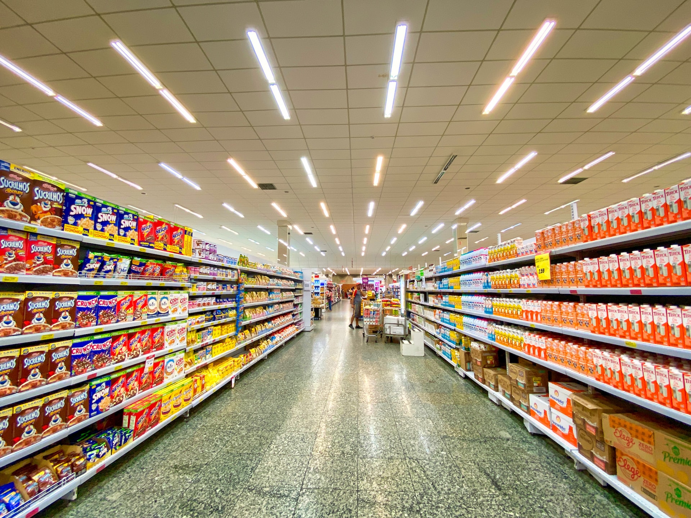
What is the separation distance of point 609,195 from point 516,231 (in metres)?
5.25

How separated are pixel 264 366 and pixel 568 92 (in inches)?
266

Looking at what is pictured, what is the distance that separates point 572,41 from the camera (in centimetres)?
295

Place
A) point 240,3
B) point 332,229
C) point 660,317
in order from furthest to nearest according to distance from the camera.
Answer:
point 332,229 > point 240,3 > point 660,317

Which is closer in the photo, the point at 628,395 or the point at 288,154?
the point at 628,395

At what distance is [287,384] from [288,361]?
1.30 m

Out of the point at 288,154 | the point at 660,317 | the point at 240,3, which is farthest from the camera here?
the point at 288,154

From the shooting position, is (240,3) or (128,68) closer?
(240,3)

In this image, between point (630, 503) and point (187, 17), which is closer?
point (630, 503)

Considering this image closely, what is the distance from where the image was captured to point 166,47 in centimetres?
304

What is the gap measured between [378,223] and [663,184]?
854cm

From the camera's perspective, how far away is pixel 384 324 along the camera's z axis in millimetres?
6953

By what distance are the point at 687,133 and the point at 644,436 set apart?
6.65m

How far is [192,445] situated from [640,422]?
3419 millimetres

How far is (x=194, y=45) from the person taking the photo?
3.01 meters

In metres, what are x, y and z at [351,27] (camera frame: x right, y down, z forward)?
(0.06, -2.61, 2.77)

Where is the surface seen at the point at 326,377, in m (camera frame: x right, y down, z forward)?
(-0.31, 1.96, 4.05)

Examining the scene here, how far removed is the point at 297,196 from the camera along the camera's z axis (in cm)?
777

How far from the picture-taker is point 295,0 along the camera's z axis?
8.24ft

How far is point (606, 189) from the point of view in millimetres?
7406

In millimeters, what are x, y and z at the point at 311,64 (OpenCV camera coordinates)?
(-442, -2559, 3232)

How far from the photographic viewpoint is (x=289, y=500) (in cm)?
167

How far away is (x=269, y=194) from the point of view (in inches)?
302
